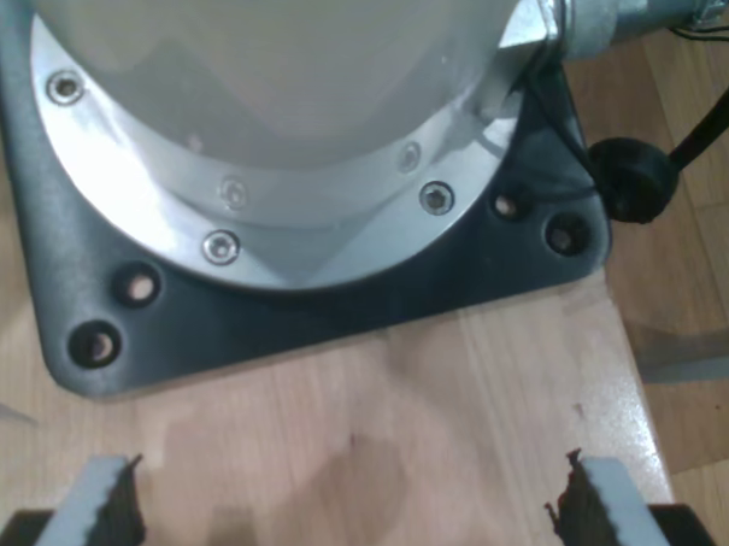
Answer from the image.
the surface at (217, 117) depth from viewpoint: 12 cm
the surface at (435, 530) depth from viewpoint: 19 cm
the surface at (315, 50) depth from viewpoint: 10 cm
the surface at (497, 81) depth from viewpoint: 17 cm
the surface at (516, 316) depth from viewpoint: 20 cm
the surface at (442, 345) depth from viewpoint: 19 cm
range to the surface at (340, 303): 19 cm
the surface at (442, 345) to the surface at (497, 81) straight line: 7 cm
